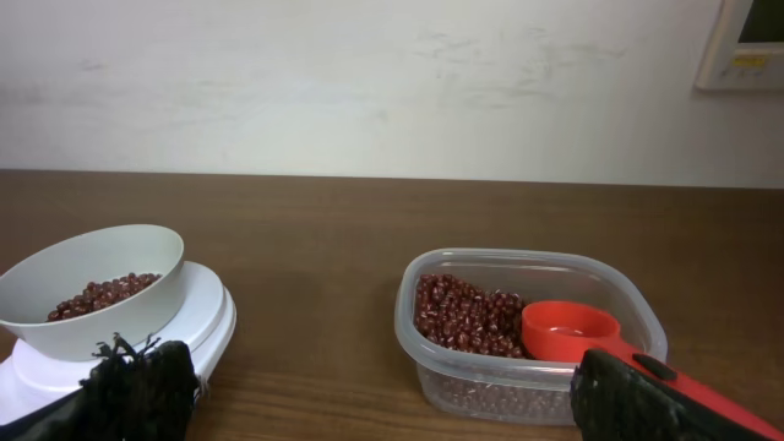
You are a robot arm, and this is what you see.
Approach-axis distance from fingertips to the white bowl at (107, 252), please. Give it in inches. Approximately 8.6 in.
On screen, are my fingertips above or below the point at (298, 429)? In the frame, the fingertips are above the point at (298, 429).
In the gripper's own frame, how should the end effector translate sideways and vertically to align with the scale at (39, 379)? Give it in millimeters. The sideways and vertical offset from the gripper's axis to the scale at (39, 379) is 229 mm to the left and 131 mm down.
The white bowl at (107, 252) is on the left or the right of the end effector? Left, as far as I can tell.
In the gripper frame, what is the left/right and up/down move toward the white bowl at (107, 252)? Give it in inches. Go 9.5 in to the left and 3.7 in down.
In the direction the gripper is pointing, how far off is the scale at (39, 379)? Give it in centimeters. Still 11.8 cm.
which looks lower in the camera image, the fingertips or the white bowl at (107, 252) The fingertips are lower in the camera image.
